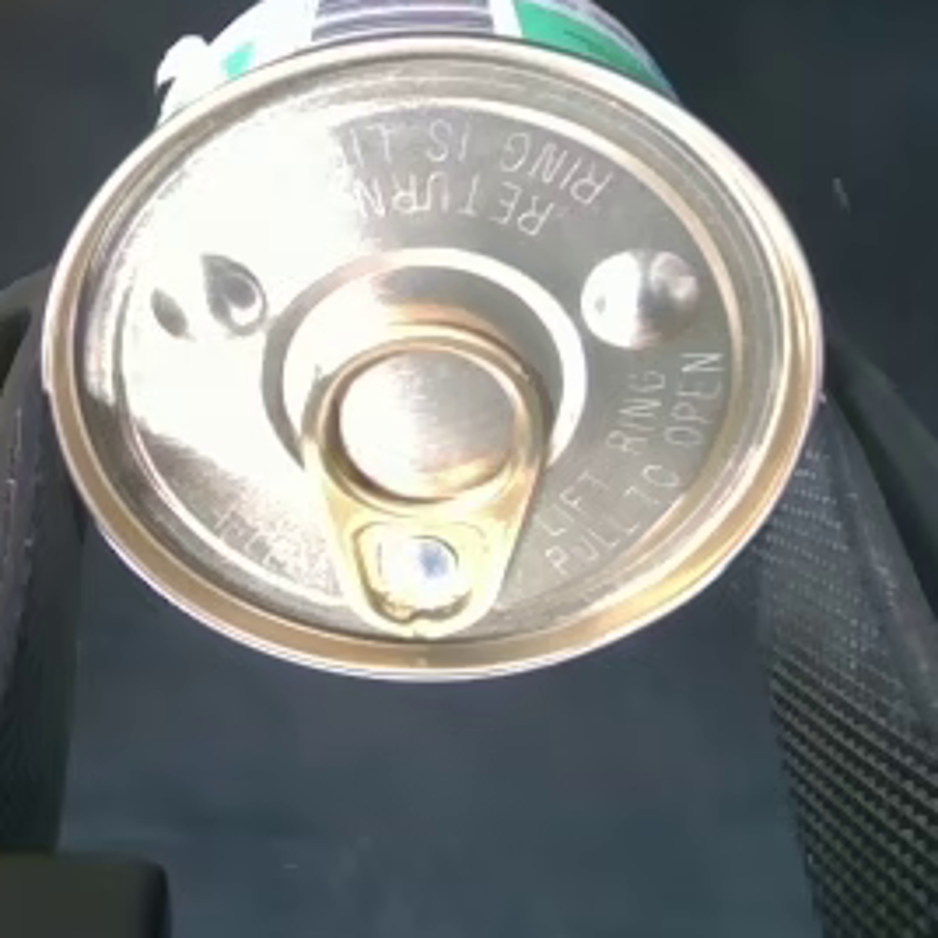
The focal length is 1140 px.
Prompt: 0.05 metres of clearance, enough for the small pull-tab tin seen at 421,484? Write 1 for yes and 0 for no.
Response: 1

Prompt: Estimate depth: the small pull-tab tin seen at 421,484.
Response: About 10.6 centimetres.

